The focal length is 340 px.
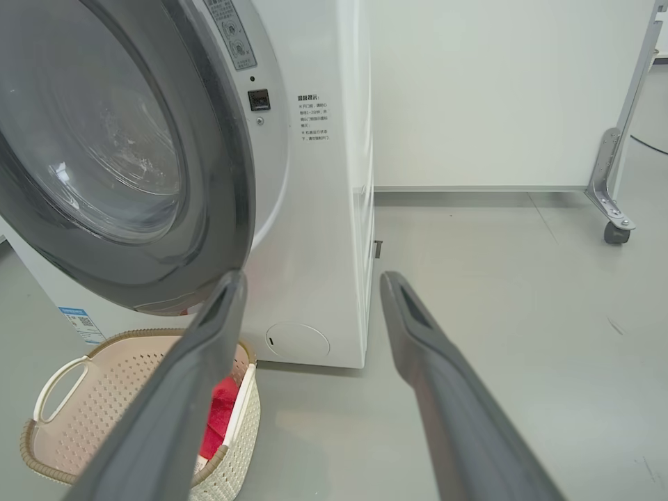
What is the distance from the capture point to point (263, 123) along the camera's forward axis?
37.6 cm

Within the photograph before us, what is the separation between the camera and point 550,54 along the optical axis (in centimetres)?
78.9

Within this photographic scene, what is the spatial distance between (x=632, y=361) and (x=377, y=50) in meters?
0.802

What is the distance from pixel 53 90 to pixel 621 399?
91.2cm

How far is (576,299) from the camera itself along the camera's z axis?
729 mm

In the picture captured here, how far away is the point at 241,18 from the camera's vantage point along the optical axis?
324 millimetres

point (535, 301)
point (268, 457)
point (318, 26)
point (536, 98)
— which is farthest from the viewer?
point (536, 98)

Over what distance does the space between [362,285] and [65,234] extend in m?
0.436

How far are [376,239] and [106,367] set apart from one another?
27.69 inches

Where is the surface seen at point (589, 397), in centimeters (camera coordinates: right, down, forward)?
(39.7, 23.0, 54.7)

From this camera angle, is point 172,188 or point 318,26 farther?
point 172,188

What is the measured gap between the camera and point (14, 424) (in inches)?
21.19

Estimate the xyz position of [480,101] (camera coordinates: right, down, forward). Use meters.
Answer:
(0.342, -0.352, 0.864)

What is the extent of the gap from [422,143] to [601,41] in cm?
40.1

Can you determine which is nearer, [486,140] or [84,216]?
[84,216]

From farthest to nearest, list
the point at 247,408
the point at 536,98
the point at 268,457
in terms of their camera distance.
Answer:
1. the point at 536,98
2. the point at 268,457
3. the point at 247,408

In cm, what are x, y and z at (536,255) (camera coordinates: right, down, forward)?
(47.5, 1.2, 85.6)

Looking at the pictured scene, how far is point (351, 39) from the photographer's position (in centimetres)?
34.1

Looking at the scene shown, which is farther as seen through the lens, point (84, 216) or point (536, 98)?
point (536, 98)

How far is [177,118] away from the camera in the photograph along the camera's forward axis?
28.3 cm

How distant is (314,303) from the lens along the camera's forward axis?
1.643 feet

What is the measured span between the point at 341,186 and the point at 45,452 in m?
0.492

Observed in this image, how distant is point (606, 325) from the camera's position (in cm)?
66.6
